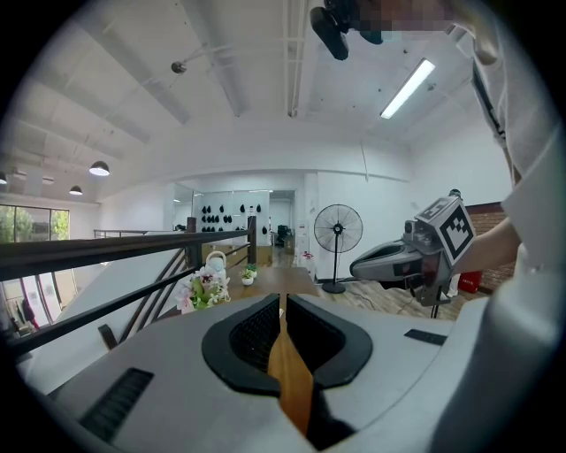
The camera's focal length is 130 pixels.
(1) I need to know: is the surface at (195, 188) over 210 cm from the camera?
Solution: Yes
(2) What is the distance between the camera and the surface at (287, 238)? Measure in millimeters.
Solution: 4799 mm
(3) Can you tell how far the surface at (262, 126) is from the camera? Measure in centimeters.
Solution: 241.3 cm
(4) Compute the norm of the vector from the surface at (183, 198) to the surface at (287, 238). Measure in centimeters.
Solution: 379.8 cm
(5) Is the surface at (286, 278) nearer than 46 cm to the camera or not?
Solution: No
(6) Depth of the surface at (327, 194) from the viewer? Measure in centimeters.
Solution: 240.4 cm
